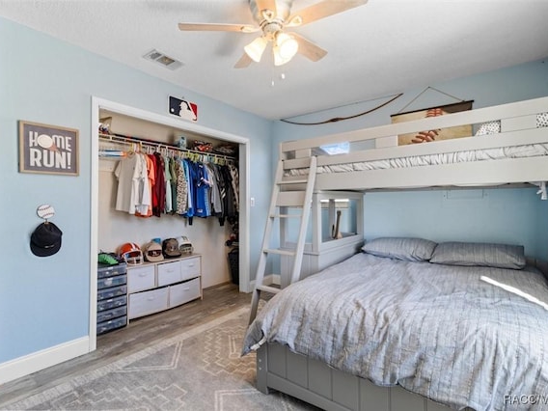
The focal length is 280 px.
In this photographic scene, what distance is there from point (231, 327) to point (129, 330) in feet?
3.27

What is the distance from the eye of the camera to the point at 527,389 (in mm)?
1069

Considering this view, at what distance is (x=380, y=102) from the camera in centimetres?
343

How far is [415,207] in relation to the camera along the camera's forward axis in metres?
3.16

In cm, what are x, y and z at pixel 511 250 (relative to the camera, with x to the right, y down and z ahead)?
(196, 37, 241)

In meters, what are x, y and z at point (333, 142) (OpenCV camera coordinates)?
(0.51, -0.55, 2.49)

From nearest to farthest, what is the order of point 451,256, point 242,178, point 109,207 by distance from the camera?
point 451,256 → point 109,207 → point 242,178

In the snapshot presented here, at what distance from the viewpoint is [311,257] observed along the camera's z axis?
8.36 ft

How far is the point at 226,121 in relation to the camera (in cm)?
358

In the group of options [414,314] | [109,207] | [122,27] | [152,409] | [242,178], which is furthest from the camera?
[242,178]

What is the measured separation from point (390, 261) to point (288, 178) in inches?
48.0

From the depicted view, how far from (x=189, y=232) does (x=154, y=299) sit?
3.70 ft

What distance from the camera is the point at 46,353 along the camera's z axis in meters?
2.08

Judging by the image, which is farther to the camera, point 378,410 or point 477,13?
point 477,13

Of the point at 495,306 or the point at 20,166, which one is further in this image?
the point at 20,166

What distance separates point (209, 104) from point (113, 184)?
146cm

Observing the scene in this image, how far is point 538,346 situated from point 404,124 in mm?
1537

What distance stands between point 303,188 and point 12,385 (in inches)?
103

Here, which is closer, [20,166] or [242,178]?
[20,166]

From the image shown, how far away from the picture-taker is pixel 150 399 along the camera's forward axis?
1751 millimetres

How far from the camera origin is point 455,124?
1946mm

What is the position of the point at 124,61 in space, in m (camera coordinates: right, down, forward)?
(-1.33, -1.29, 2.51)

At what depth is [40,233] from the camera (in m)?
2.01
